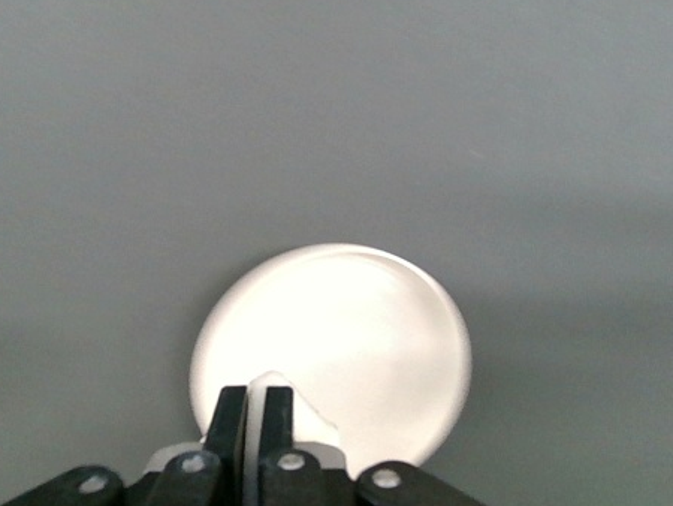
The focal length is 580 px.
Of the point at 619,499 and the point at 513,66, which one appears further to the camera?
the point at 619,499

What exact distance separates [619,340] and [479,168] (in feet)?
0.67

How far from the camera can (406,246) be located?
0.44m

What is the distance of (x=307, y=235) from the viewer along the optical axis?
424 millimetres

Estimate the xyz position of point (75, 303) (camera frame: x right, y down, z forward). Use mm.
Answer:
(-183, 35, 396)

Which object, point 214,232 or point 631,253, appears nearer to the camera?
point 214,232

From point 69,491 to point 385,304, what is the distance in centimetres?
34.3

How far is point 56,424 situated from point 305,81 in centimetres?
30.6

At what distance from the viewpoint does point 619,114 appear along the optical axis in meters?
0.46

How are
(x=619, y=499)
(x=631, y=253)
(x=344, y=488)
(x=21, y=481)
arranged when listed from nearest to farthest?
(x=344, y=488)
(x=21, y=481)
(x=631, y=253)
(x=619, y=499)

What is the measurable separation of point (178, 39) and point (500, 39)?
22.7cm

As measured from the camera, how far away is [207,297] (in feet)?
1.37

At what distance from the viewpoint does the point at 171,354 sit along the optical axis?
0.42m

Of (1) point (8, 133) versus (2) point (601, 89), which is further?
(2) point (601, 89)

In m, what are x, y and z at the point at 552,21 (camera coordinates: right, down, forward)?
(0.156, -0.168, 0.424)

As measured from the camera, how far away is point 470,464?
1.666 feet

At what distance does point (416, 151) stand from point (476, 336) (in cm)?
15.8

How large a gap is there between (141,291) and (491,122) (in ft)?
0.93

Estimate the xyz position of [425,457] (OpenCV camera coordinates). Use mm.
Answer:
(71, 165, 484)

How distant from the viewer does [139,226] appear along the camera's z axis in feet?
1.29

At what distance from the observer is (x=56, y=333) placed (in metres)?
0.40

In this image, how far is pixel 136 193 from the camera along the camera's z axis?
1.269ft

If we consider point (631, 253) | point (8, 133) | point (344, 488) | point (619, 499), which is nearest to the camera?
point (344, 488)
